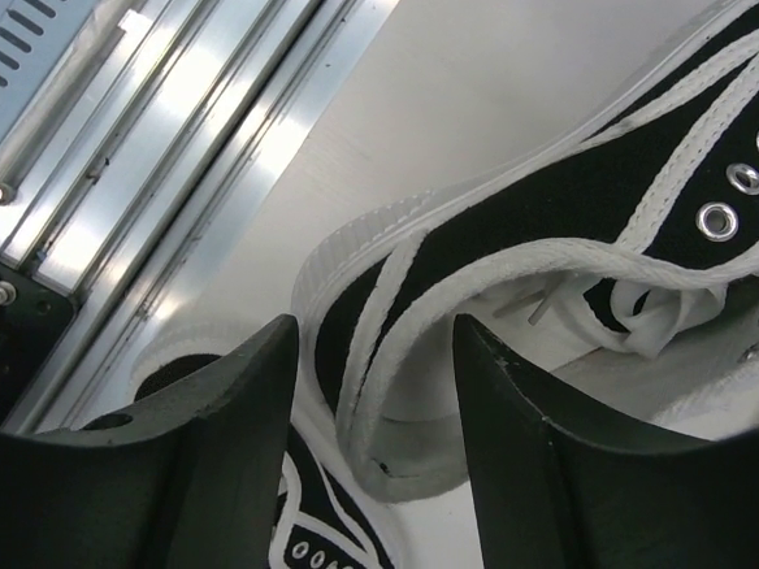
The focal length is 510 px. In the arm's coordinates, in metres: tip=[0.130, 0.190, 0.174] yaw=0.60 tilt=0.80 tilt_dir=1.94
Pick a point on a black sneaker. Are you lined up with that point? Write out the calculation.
Black sneaker: at (621, 251)
Spot straight below the gripper: (373, 330)
Gap right in the image ≈ 0.042 m
Gap up in the image ≈ 0.027 m
Image right, in the arm's axes = (cos(yaw), sin(yaw)) = (cos(0.60), sin(0.60)) = (0.825, 0.565)
Image up, in the arm's axes = (-sin(yaw), cos(yaw)) = (-0.565, 0.825)
Move = gap right * image right + gap up * image up = 0.042 * (0.825, 0.565) + 0.027 * (-0.565, 0.825) = (0.019, 0.046) m
Target = tip + move = (0.130, 0.190) + (0.019, 0.046) = (0.149, 0.236) m
Distance to move = sqrt(0.019^2 + 0.046^2) = 0.050 m
Lined up (within 0.02 m)? 0.050 >= 0.02, so no
